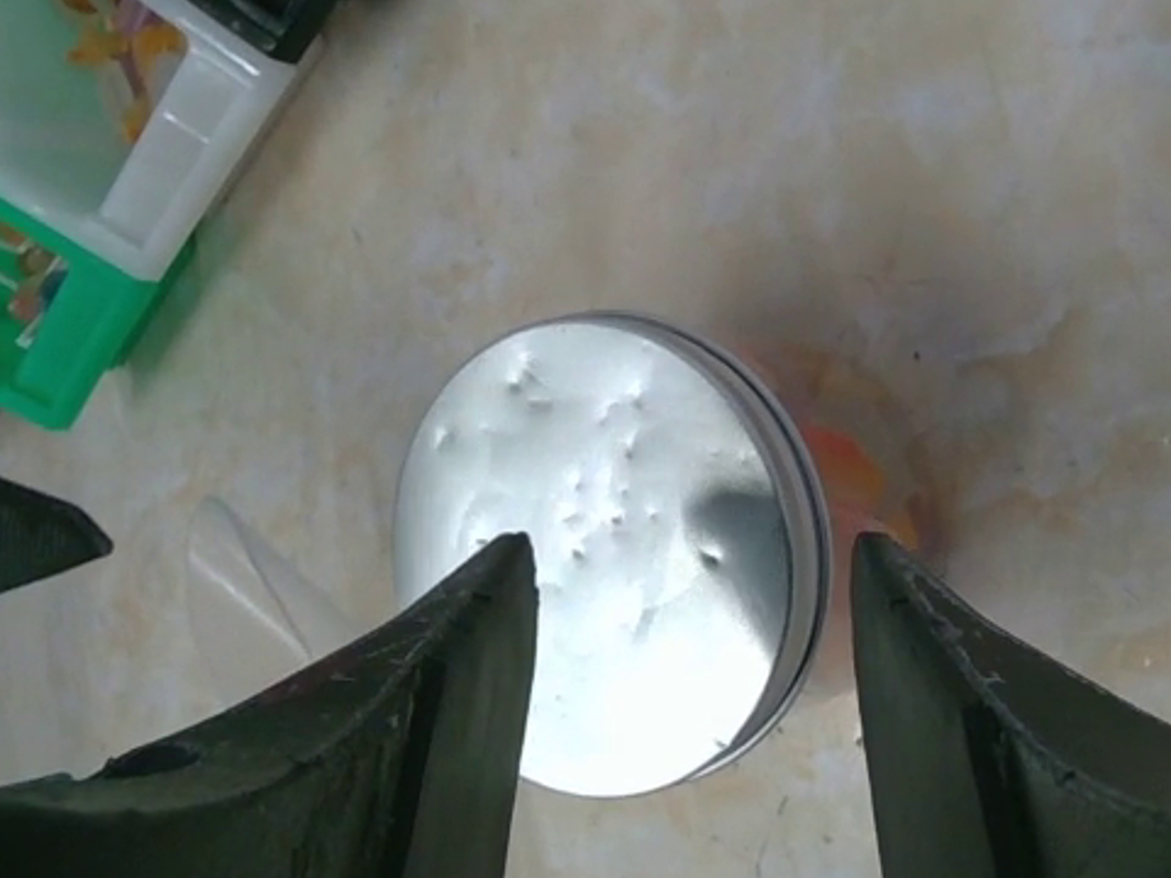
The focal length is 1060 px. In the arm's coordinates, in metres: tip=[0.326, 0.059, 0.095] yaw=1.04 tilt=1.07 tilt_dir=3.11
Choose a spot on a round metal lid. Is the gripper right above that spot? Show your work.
Round metal lid: pixel (603, 440)
Going straight down, the gripper lands at: (773, 543)
Gap right in the picture ≈ -0.031 m
Gap up in the picture ≈ 0.015 m
Picture right, in the arm's axes = (cos(yaw), sin(yaw)) = (cos(1.04), sin(1.04)) = (0.506, 0.862)
Picture up, in the arm's axes = (-sin(yaw), cos(yaw)) = (-0.862, 0.506)
Move = gap right · picture right + gap up · picture up = -0.031 · (0.506, 0.862) + 0.015 · (-0.862, 0.506) = (-0.029, -0.019) m
New position = tip + move = (0.326, 0.059) + (-0.029, -0.019) = (0.297, 0.040) m
Distance to move = √((-0.029)² + (-0.019)²) = 0.035 m
Lined up (within 0.02 m)? 0.035 ≥ 0.02, so no
